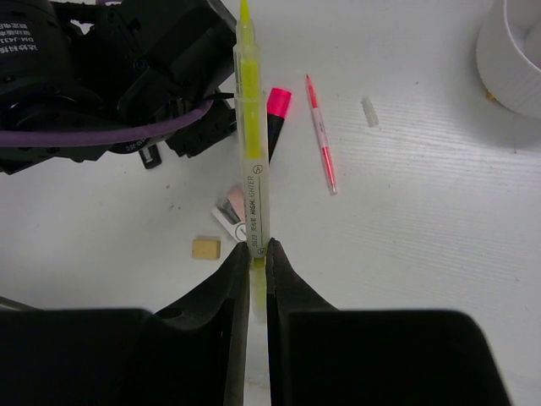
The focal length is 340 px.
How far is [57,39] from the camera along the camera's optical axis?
0.16m

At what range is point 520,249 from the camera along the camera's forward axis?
33.3cm

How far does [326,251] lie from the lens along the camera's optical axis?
0.38 m

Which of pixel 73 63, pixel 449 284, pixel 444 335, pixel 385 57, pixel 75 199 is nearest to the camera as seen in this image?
pixel 444 335

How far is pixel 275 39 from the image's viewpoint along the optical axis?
1.356 ft

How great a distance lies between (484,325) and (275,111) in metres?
0.32

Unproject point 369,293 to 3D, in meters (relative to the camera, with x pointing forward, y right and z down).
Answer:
(0.364, 0.107, 0.096)

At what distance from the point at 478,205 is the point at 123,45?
1.150ft

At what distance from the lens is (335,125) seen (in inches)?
15.26

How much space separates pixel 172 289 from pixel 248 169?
1.144ft

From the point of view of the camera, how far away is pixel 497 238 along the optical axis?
0.34 meters

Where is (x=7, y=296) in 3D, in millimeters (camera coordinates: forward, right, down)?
(485, -390, 134)

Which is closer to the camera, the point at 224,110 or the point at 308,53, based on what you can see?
the point at 224,110

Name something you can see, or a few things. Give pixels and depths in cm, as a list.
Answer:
- white container (511, 58): 27.3 cm
- pale yellow pencil (250, 127): 10.8 cm

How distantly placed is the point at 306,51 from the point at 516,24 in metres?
0.21

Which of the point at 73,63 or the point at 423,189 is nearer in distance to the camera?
the point at 73,63

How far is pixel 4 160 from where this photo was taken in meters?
0.17

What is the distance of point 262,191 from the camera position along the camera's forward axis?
0.399 feet
